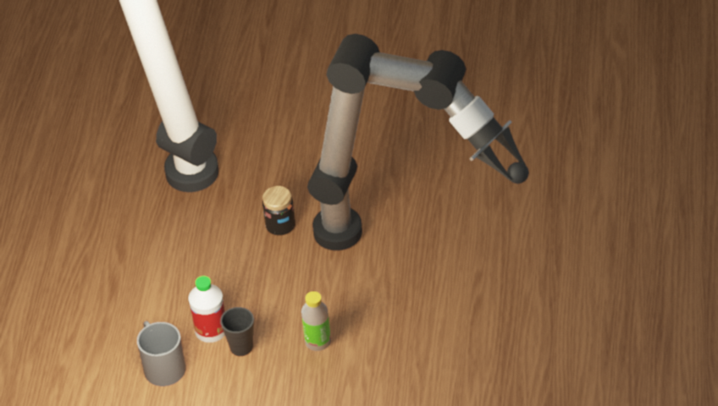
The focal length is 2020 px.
The direct distance between the bottle near column 316, row 322 and the jar near column 278, row 211 works out to 0.32 m.
The depth at the bottle near column 316, row 322 is 3.96 m.
Relative to the camera, the cup near column 238, row 330 sits at a depth of 4.03 m.
Between the ball near column 518, row 172 and the point at column 332, row 45, the greater distance from the camera belongs to the point at column 332, row 45.
In camera coordinates, the jar near column 278, row 211 has a depth of 4.18 m.
